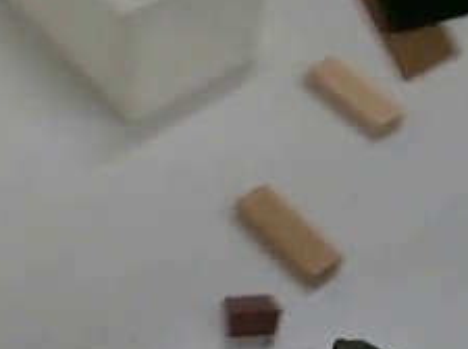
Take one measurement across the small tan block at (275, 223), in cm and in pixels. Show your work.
True span ≈ 7.7 cm
Opposite edges: (245, 195), (330, 275)
Apparent span = √((330 − 245)² + (275 − 195)²) = 117 px
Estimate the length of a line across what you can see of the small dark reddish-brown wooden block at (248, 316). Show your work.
True span ≈ 3.2 cm
Opposite edges: (225, 316), (279, 316)
Apparent span = 279 − 225 = 54 px
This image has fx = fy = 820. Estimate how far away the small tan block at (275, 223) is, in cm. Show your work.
Depth = focal length × true span ÷ apparent span = 820 × 7.7 ÷ 117 = 54.0 cm
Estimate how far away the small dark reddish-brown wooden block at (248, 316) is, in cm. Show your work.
Depth = focal length × true span ÷ apparent span = 820 × 3.2 ÷ 54 = 48.6 cm
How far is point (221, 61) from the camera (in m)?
0.600
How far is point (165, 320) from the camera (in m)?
0.497
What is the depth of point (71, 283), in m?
0.515
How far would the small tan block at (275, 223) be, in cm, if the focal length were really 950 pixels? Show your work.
Depth = focal length × true span ÷ apparent span = 950 × 7.7 ÷ 117 = 62.5 cm
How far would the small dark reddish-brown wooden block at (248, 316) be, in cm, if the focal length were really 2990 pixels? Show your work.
Depth = focal length × true span ÷ apparent span = 2990 × 3.2 ÷ 54 = 177.2 cm
